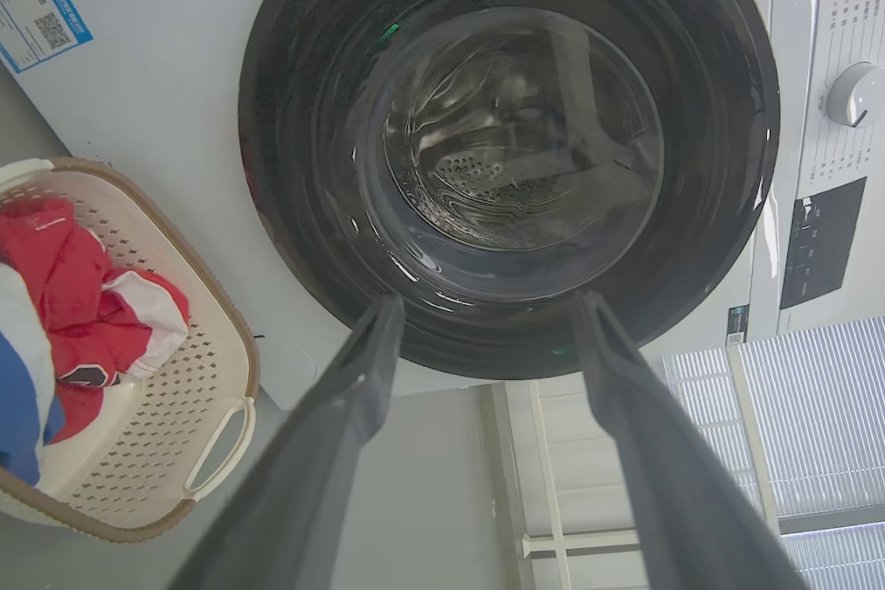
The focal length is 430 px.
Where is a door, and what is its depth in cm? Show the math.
Location: (300, 193)
Endpoints: (248, 177), (770, 177)
Apparent span = 770 - 248 = 522 px
True span ≈ 49.2 cm
Distance = focal length · true span / apparent span = 430 · 49.2 / 522 = 40.5 cm
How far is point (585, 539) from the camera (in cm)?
165.8
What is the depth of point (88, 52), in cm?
38.2
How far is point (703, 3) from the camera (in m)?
0.322
